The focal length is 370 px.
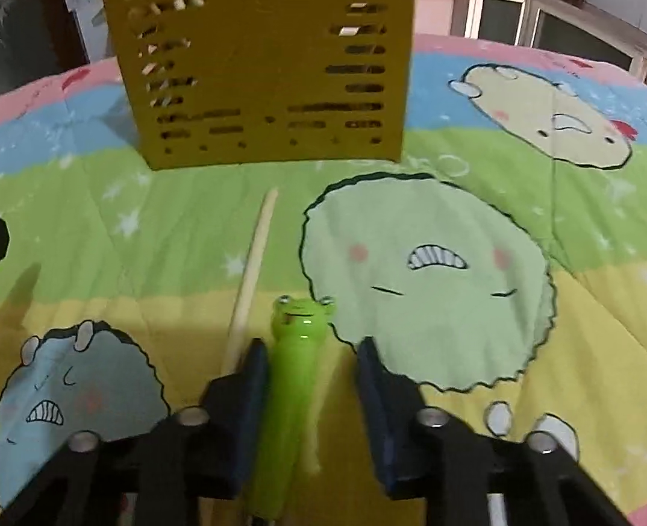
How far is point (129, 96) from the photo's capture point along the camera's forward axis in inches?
6.55

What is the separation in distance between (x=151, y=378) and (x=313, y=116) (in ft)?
0.477

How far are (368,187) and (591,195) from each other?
13.8 cm

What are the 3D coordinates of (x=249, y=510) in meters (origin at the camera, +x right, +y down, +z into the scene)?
(-0.022, 0.076, 0.094)

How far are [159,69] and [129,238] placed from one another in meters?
0.087

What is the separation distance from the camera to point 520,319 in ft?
0.442

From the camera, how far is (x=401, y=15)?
142mm

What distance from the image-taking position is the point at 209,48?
0.495 ft

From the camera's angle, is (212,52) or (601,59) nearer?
(212,52)

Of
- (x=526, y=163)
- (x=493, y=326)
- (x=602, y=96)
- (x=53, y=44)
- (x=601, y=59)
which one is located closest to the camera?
(x=493, y=326)

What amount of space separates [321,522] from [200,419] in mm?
54

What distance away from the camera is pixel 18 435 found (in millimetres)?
100

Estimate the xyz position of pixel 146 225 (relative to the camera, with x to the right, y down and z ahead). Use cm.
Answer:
(-8.8, -1.9, 17.1)

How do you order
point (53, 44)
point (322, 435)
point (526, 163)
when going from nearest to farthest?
point (322, 435) → point (526, 163) → point (53, 44)

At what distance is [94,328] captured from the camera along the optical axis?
5.27 inches

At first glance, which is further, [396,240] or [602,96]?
[602,96]

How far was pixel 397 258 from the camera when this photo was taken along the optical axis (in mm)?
153

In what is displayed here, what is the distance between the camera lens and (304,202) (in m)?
0.174

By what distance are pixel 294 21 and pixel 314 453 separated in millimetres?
175

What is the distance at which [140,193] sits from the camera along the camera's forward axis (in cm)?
18.6

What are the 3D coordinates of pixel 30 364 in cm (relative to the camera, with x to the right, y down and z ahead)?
(-12.8, 4.6, 12.1)

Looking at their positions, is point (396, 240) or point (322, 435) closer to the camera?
point (322, 435)

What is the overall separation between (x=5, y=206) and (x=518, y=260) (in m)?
0.312
